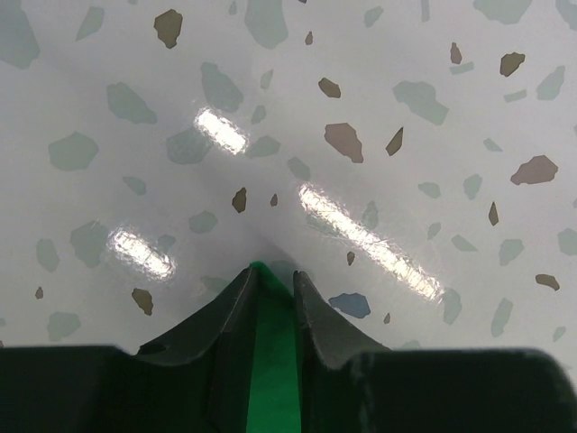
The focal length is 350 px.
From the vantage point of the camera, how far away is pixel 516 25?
0.147m

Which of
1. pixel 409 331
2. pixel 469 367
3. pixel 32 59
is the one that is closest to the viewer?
pixel 469 367

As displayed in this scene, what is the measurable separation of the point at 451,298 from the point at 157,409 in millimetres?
149

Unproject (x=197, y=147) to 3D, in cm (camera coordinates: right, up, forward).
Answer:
(-3.9, 2.9, 14.3)

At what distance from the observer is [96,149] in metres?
0.139

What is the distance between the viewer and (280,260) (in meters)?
0.153

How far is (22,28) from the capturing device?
0.131 m

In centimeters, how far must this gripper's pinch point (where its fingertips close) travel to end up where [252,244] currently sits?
1.7

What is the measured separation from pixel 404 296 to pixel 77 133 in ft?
0.507

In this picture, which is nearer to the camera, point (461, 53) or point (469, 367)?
point (469, 367)

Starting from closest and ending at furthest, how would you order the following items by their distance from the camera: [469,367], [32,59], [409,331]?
[469,367]
[32,59]
[409,331]

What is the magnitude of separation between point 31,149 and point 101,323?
0.076 metres

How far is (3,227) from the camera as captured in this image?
0.140 metres

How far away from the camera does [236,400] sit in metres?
0.090

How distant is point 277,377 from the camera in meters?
0.161

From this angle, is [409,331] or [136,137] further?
[409,331]

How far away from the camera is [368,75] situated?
145 mm

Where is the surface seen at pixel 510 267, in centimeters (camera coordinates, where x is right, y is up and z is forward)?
(10.2, -2.3, 16.4)

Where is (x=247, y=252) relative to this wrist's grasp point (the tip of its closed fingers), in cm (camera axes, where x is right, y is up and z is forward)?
(-1.2, 1.0, 0.3)

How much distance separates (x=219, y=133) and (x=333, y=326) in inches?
3.63

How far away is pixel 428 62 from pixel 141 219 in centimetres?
13.6

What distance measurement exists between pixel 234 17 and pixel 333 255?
10.5 centimetres

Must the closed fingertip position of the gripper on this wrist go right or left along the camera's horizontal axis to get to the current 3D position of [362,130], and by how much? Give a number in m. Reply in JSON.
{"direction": "right", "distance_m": 0.037}

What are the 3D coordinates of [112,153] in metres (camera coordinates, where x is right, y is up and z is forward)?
(-0.073, 0.026, 0.140)

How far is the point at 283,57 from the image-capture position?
141 millimetres

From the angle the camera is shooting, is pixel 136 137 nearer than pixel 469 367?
No

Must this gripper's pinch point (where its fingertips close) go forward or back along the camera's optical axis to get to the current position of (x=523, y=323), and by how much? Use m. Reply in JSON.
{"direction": "forward", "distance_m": 0.020}
